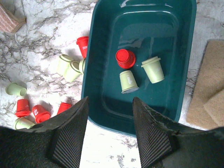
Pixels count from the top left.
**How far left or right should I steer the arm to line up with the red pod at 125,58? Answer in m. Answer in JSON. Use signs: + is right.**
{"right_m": 0.028}

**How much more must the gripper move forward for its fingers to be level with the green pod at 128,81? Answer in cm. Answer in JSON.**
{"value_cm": 8.5}

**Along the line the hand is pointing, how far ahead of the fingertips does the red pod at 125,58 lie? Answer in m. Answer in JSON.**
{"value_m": 0.110}

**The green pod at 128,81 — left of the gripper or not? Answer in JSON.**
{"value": false}

